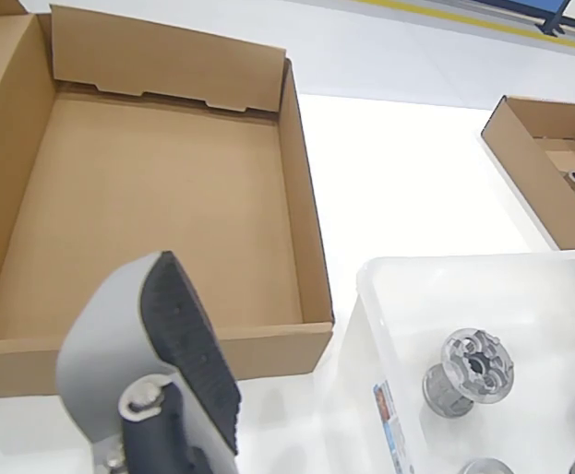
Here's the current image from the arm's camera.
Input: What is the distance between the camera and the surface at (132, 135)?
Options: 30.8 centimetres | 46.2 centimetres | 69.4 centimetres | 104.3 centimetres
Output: 46.2 centimetres
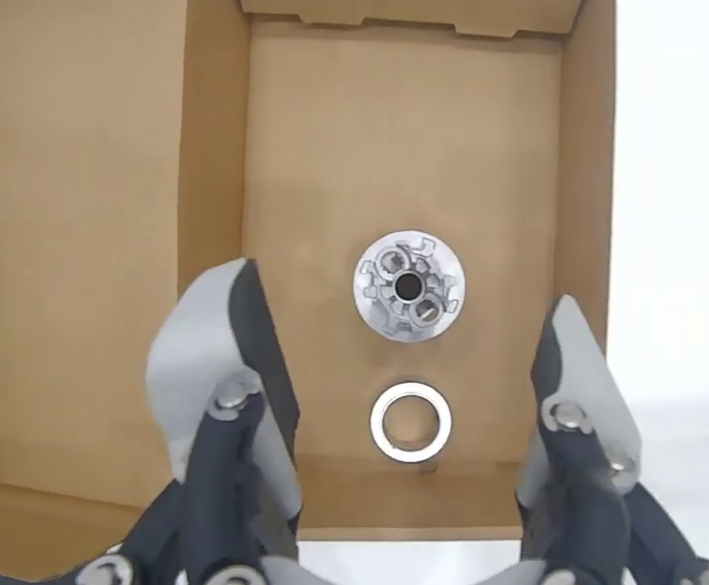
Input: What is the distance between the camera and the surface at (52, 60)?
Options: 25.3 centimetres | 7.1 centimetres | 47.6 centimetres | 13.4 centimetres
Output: 25.3 centimetres
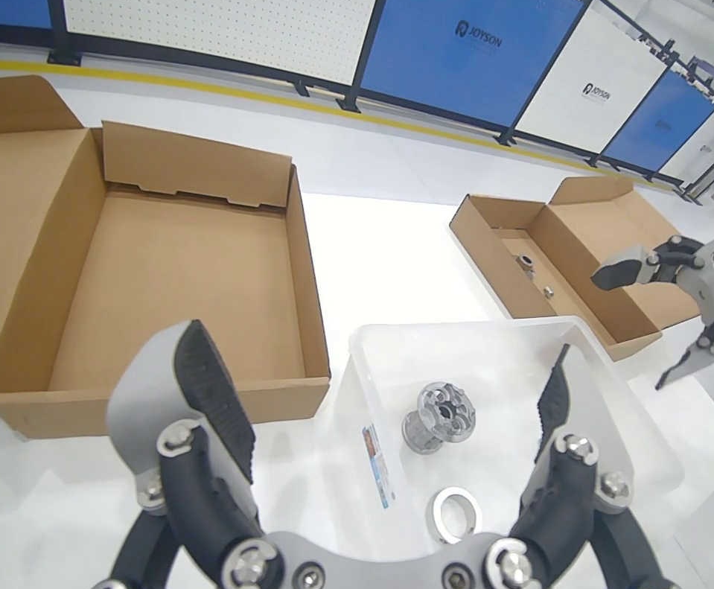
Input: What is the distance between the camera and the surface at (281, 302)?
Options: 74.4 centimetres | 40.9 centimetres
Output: 40.9 centimetres
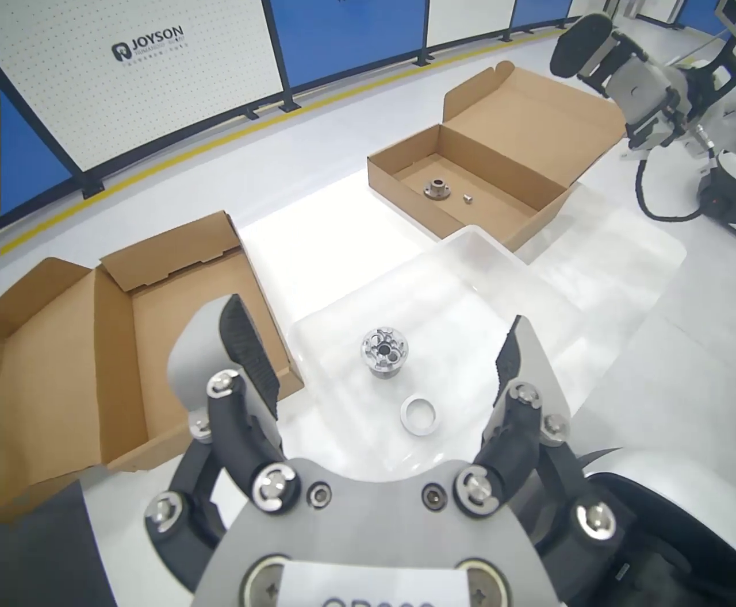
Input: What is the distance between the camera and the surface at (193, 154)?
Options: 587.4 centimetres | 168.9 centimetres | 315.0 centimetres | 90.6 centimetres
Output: 168.9 centimetres
